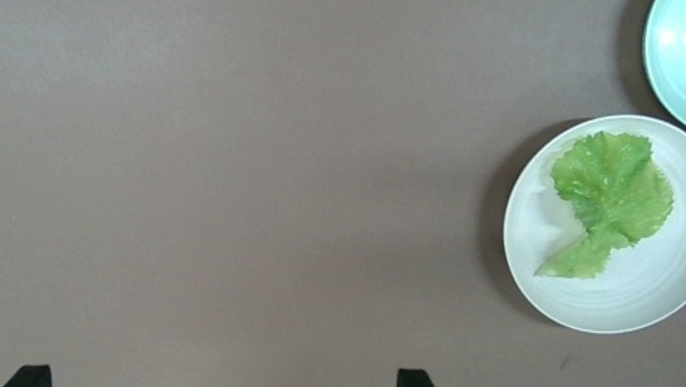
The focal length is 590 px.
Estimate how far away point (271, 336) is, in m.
0.63
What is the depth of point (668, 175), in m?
0.59
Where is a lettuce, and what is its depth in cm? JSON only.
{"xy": [610, 190], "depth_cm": 58.0}
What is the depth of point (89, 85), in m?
0.59
